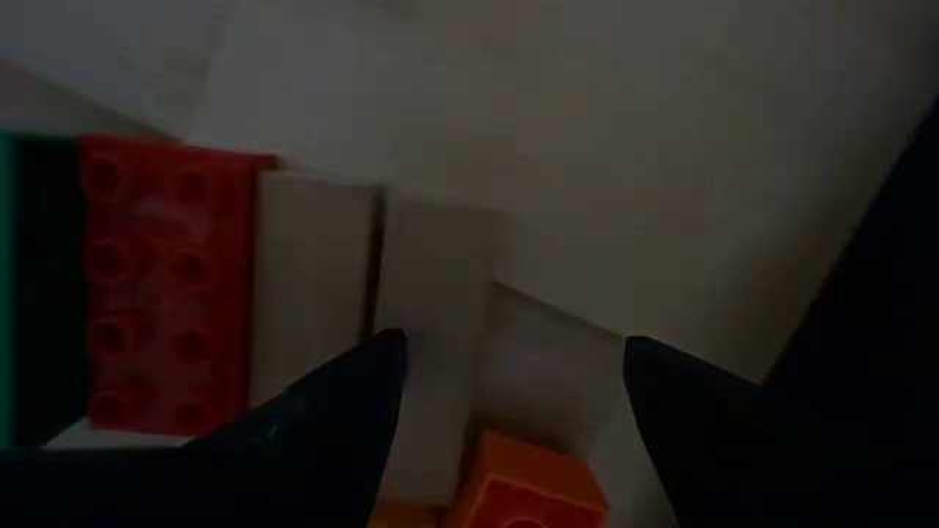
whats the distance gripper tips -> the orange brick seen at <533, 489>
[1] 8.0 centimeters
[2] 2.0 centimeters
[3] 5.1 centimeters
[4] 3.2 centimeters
4
